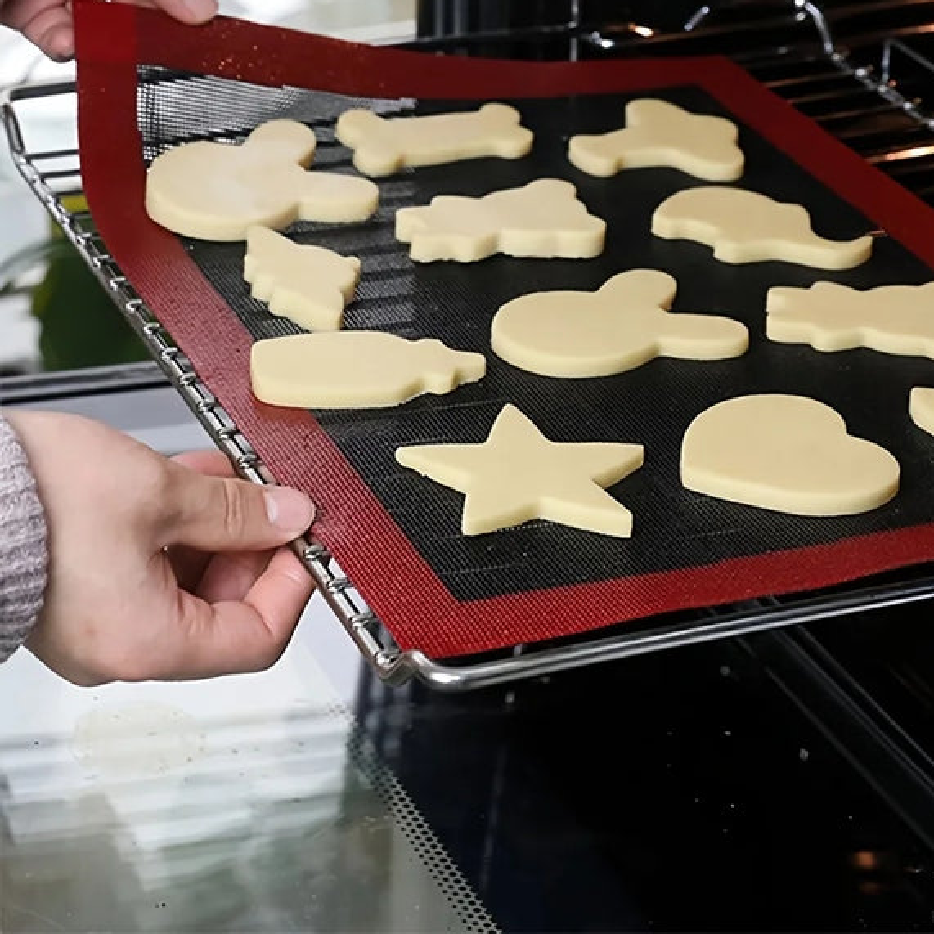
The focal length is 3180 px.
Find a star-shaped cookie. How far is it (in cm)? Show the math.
Location: (530, 476)
Endpoints: (396, 457), (635, 470)
Apparent size = √((635 − 396)² + (470 − 457)²) = 239 px
Physical size ≈ 7.2 cm
Depth = focal length × physical size ÷ apparent size = 3180 × 7.2 ÷ 239 = 95.8 cm
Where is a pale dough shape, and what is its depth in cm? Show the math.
Location: (609, 327)
Endpoints: (491, 331), (743, 327)
Apparent size = √((743 − 491)² + (331 − 327)²) = 252 px
Physical size ≈ 8.3 cm
Depth = focal length × physical size ÷ apparent size = 3180 × 8.3 ÷ 252 = 104.7 cm
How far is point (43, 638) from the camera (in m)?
0.90
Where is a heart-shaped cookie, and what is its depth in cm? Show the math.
Location: (785, 458)
Endpoints: (684, 439), (898, 478)
Apparent size = √((898 − 684)² + (478 − 439)²) = 218 px
Physical size ≈ 6.7 cm
Depth = focal length × physical size ÷ apparent size = 3180 × 6.7 ÷ 218 = 97.7 cm
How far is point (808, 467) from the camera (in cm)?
96.9
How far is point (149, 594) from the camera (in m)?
0.89
